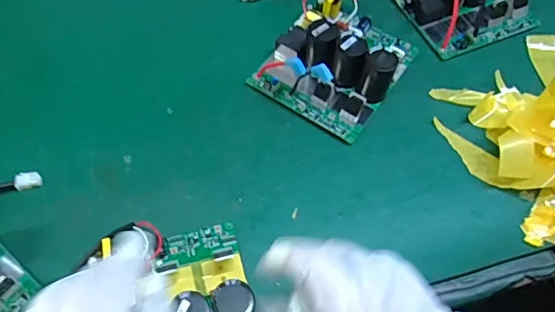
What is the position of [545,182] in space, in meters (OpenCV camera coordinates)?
(0.223, 0.020, 0.443)

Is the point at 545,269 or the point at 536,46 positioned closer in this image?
the point at 545,269

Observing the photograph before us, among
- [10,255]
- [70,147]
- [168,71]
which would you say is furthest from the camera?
[168,71]

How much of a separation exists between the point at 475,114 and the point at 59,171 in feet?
1.28

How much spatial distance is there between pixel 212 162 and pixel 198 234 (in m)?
0.07

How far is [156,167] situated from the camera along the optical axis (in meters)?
0.45

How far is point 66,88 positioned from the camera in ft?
1.61

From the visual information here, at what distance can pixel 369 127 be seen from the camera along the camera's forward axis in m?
0.48

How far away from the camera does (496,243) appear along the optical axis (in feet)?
1.42

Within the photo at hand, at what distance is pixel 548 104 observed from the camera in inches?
16.56

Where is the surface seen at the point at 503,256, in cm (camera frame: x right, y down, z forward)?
(18.0, 8.0, 42.7)

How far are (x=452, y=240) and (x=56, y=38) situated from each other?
448mm

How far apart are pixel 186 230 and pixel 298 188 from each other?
0.343ft

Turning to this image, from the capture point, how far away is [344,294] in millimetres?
290

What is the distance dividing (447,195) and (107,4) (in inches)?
16.48

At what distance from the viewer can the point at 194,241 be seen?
41.7cm

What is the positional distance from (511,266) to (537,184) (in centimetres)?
7.4

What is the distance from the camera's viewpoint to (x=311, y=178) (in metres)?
0.45

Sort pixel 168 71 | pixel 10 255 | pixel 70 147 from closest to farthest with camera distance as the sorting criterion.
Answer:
pixel 10 255 → pixel 70 147 → pixel 168 71

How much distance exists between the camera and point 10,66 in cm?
49.9

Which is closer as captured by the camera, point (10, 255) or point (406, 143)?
point (10, 255)

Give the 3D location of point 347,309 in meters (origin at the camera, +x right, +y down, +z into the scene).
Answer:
(0.037, 0.084, 0.286)
